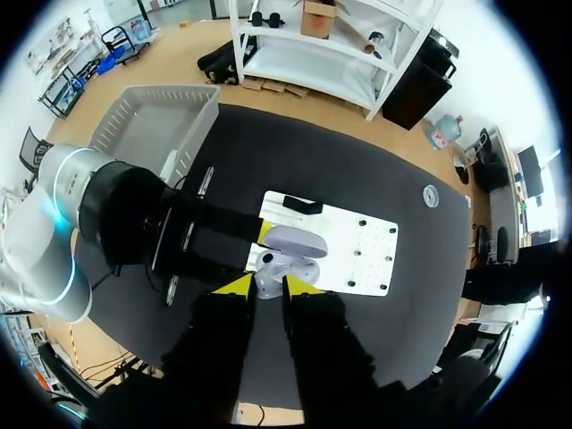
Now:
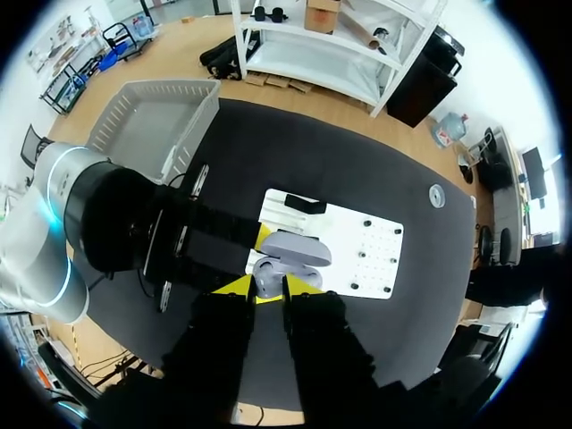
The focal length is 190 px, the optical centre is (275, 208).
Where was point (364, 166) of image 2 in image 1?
[358, 168]
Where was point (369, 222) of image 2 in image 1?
[364, 222]
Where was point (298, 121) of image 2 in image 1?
[295, 125]
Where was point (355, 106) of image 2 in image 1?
[350, 110]
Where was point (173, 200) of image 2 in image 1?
[182, 198]
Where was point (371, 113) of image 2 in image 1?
[366, 116]
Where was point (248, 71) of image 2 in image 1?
[245, 76]
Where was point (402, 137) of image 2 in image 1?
[397, 139]
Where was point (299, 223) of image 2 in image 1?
[297, 223]
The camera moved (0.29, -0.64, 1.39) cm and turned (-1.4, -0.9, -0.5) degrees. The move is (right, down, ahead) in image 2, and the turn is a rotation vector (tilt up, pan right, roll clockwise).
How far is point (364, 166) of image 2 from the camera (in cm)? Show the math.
Match in image 1: (358, 168)
Lens distortion: too large to triangulate
Estimated depth ≈ 36.8 cm
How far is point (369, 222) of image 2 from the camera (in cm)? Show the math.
Match in image 1: (364, 222)
Lens distortion: too large to triangulate
Estimated depth ≈ 32.8 cm
